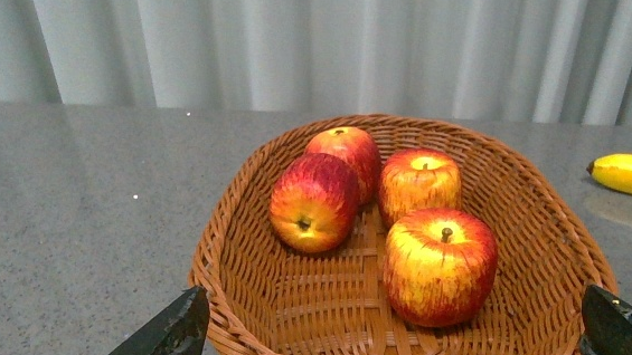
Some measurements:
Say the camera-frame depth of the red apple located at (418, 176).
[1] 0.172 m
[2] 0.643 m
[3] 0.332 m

[3] 0.332 m

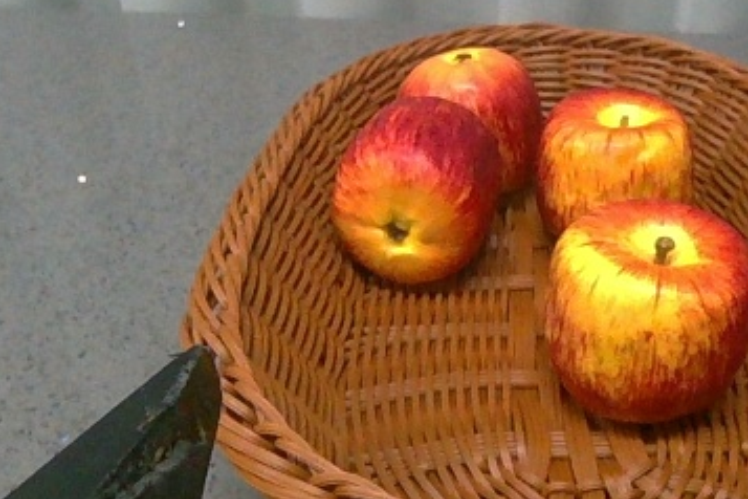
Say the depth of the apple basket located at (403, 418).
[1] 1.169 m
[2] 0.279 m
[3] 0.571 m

[2] 0.279 m

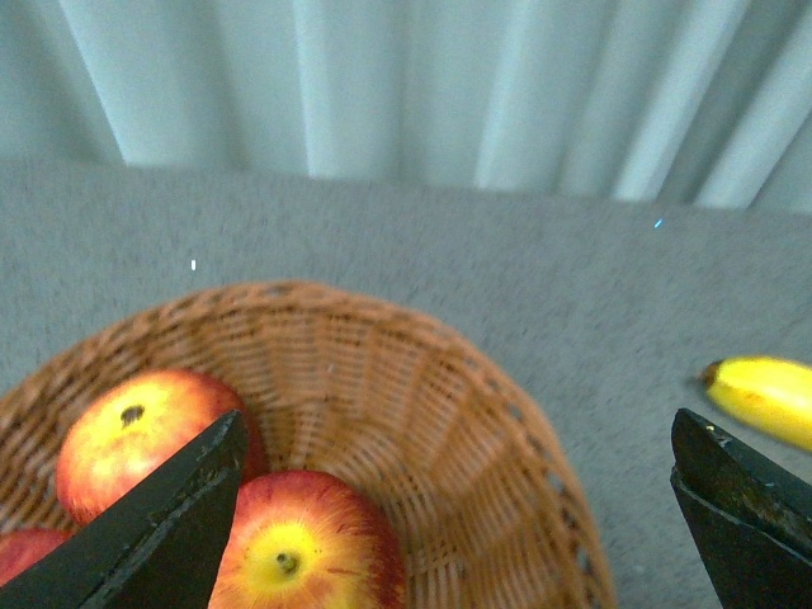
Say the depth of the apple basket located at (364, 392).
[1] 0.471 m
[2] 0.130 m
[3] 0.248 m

[3] 0.248 m

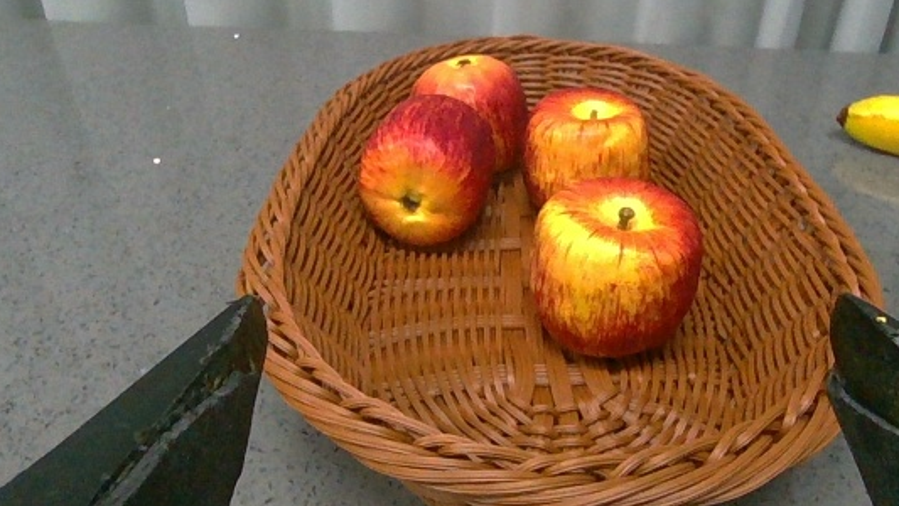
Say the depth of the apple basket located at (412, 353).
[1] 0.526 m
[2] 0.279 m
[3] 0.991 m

[2] 0.279 m

